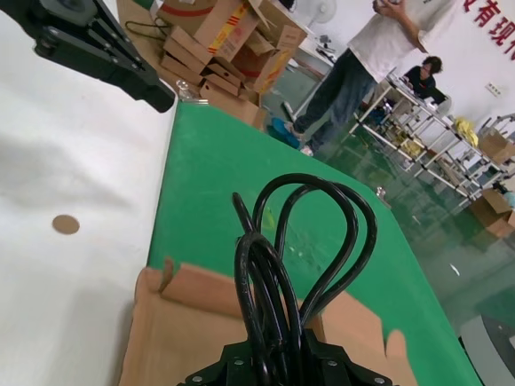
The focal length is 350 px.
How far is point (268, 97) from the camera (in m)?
3.402
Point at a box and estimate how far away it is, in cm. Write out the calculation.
Pixel: (491, 208)
Opposite edges: (479, 198), (513, 230)
Span in pixels = sqrt((513 - 479)**2 + (230 - 198)**2) = 47 px
Actual span ~ 59.9 cm
Depth = focal length * actual span / span in pixels = 350 * 59.9 / 47 = 446.1 cm
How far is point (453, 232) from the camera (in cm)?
376.6
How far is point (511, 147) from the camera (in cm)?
419.0
